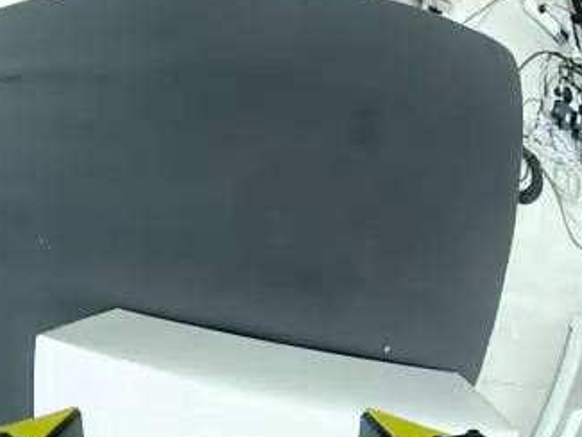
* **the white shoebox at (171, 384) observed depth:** 22 cm.
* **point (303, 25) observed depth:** 38 cm.
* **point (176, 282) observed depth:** 37 cm.
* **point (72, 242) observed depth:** 37 cm.
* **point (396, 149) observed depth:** 37 cm.
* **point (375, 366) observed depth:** 34 cm.
